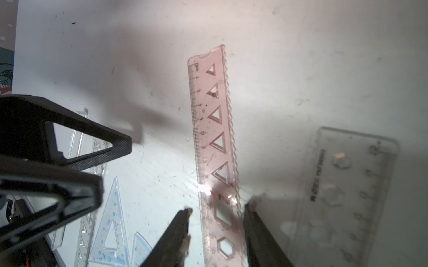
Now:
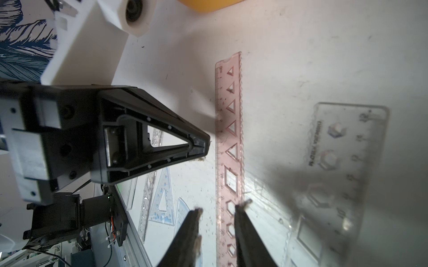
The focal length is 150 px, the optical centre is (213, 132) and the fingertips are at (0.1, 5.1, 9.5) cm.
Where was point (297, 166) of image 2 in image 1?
[296, 200]
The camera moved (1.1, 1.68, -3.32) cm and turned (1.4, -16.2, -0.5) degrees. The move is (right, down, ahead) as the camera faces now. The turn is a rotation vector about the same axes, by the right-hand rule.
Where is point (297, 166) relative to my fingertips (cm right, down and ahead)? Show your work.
Match in image 1: (296, 200)
Lens distortion: small
Corrected for the turn = (296, 200) rotated by (-1.4, 16.2, 0.5) degrees = (365, 223)
Parallax in x = 365 - 297 = 68 px
Pixels from centre = 365 - 213 = 152 px
Depth = (focal length × move right - pixels from centre × move ahead) / parallax = (150 × 1.1 - 152 × (-3.32)) / 68 = (165 - (-504.64)) / 68 = 669.64 / 68 = 9.8 cm
Right of the camera = (x - centre x) × depth / focal length = (297 - 213) × 9.8 / 150 = 5.5 cm
Down from the camera = (y - centre y) × depth / focal length = (166 - 132) × 9.8 / 150 = 2.2 cm
From the fingertips = (right, down, depth) - fingertips = (5.5, 2.2, 9.8) - (0.1, 5.1, 9.5) = (5.4, -2.9, 0.3) cm
If I closed now, would that point be between the fingertips? no
